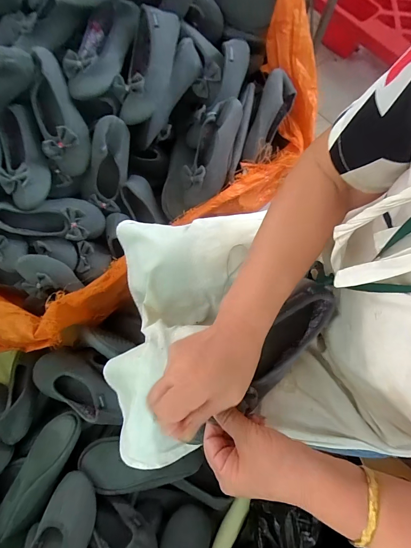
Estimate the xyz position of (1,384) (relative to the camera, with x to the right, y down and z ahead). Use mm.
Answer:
(-536, 289, 797)

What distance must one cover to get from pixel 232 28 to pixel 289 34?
0.535 feet

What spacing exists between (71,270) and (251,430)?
566 millimetres

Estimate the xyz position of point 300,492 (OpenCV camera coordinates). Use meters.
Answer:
(0.081, 0.188, 0.260)

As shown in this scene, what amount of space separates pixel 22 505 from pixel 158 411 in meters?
0.535

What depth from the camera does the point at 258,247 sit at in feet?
1.075

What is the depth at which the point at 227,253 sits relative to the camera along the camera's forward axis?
1.408 feet

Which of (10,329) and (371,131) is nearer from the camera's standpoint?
(371,131)

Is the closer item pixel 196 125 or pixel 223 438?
pixel 223 438

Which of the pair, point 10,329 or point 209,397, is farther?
point 10,329

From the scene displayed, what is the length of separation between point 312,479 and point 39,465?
0.574 m

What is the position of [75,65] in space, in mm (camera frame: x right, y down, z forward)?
(-270, -432, 627)

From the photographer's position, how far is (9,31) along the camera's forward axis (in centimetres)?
65.4

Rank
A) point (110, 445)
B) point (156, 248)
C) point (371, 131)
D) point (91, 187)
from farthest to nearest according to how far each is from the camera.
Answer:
point (91, 187), point (110, 445), point (156, 248), point (371, 131)

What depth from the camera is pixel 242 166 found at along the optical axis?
633 millimetres

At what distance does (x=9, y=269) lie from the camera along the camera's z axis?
2.349 feet

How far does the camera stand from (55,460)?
23.13 inches

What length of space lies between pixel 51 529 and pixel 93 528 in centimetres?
7.3

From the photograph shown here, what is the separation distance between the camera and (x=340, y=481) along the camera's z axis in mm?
258

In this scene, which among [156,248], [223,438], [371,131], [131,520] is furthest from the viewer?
[131,520]

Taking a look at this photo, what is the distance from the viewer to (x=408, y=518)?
0.789ft

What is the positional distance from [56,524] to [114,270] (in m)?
0.474

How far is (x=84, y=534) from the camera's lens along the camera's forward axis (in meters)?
0.547
